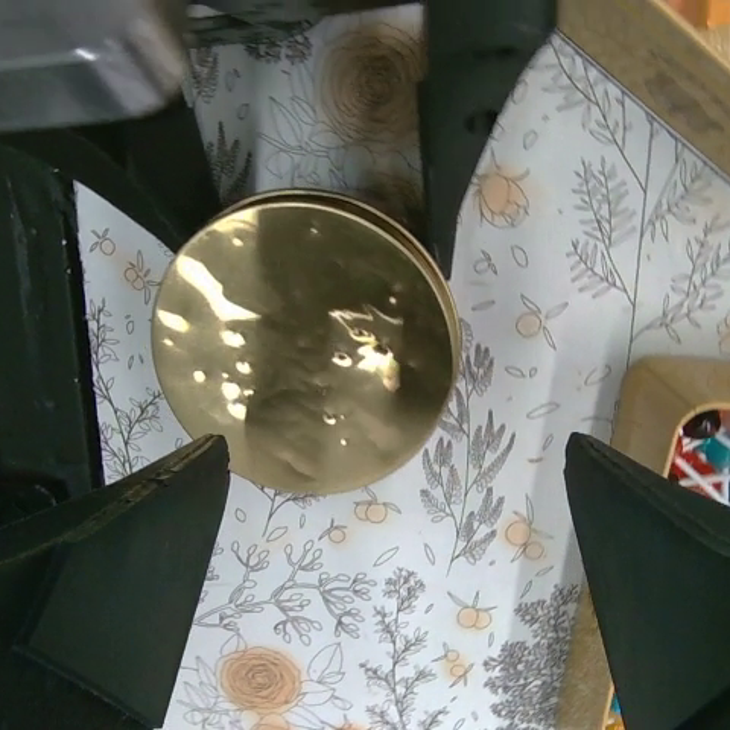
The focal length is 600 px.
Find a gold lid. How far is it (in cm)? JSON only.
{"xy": [304, 323], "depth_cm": 15.4}
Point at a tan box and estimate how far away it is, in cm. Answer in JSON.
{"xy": [636, 38], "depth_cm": 16.3}
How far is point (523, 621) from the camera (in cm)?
26.4
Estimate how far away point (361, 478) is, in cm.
16.9
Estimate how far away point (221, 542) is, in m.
0.257
